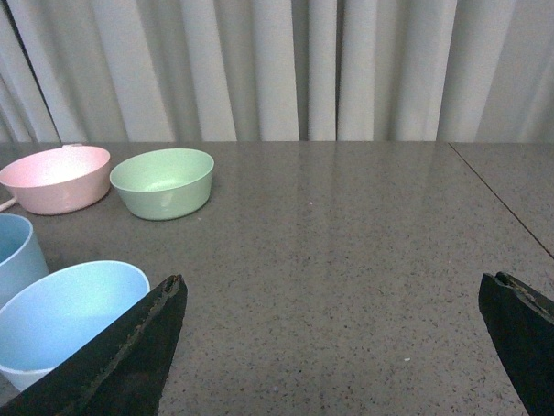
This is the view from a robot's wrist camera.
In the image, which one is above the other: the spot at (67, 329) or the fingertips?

the fingertips

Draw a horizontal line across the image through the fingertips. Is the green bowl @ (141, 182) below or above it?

above

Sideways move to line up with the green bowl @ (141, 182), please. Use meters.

left 0.203

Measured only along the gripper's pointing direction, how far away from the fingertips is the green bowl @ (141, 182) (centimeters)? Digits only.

33.7

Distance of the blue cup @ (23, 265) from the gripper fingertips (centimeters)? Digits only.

23.1

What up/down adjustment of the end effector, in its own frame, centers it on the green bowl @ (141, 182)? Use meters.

down 0.143

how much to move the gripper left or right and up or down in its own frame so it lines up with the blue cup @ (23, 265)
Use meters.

left 0.185, down 0.086

